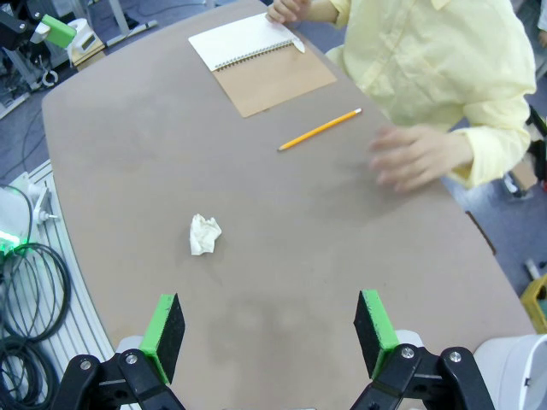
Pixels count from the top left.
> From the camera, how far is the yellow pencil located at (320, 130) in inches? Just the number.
20.4
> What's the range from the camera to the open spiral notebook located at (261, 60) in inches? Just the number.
23.0
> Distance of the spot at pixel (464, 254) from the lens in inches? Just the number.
17.7
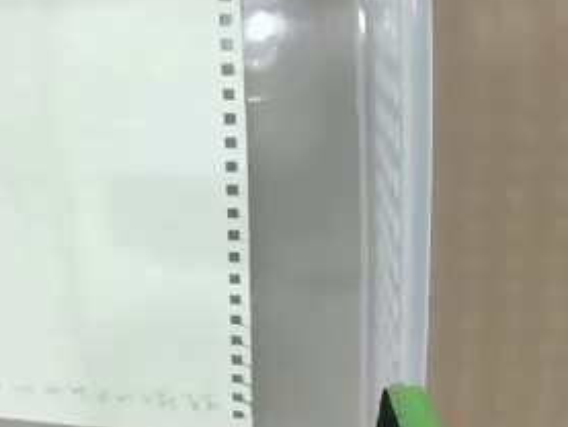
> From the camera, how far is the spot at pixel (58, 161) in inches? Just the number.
10.3
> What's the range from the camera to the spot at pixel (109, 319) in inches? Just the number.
11.1
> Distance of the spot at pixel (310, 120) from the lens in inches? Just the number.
9.9
